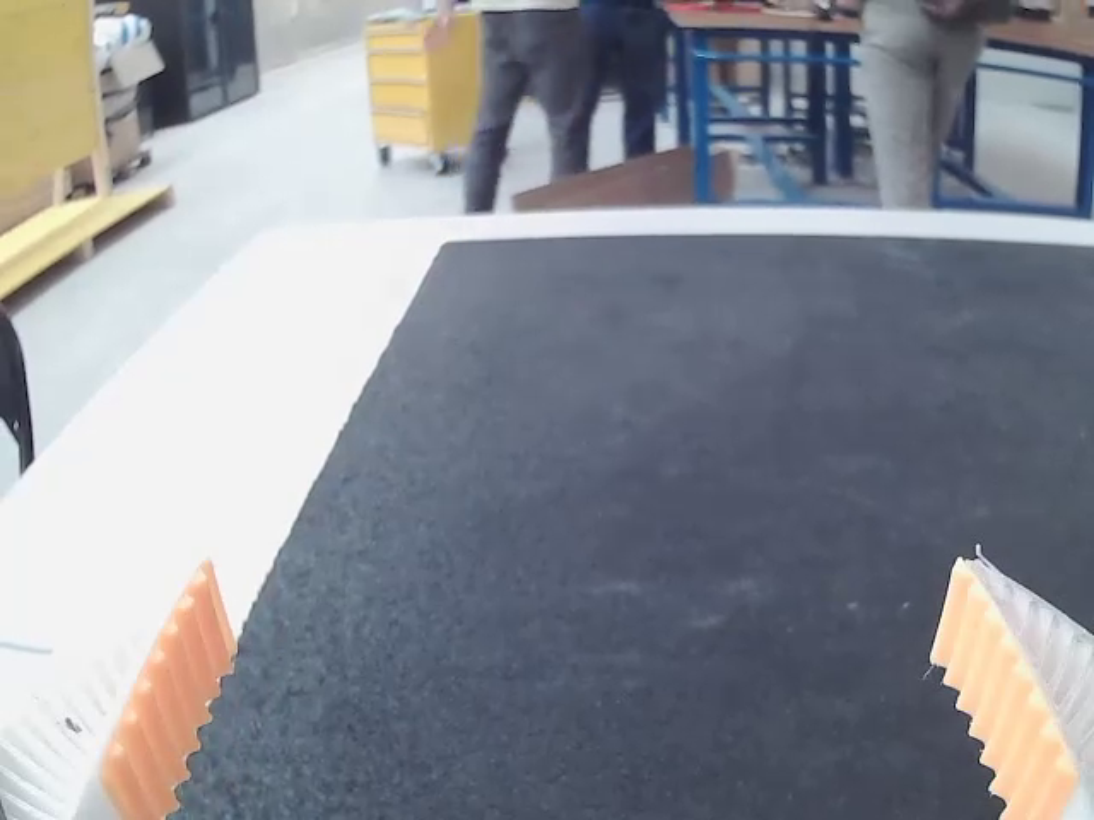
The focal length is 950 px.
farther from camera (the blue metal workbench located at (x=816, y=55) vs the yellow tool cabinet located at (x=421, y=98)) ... The yellow tool cabinet.
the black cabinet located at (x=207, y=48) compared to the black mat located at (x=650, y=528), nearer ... The black mat.
